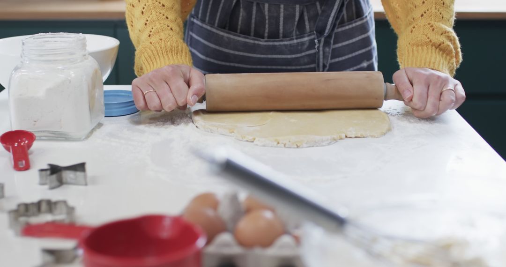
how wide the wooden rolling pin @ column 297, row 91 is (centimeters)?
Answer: 5.3 centimeters wide.
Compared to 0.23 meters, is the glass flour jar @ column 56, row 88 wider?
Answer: no
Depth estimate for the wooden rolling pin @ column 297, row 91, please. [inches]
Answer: Somewhere near 45.3 inches.
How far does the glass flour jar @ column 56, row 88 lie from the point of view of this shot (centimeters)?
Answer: About 100.0 centimeters from the camera.
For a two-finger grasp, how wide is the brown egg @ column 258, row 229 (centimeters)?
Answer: Somewhere near 4.8 centimeters.
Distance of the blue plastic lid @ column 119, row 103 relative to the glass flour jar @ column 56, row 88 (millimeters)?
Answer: Just about 180 millimeters.
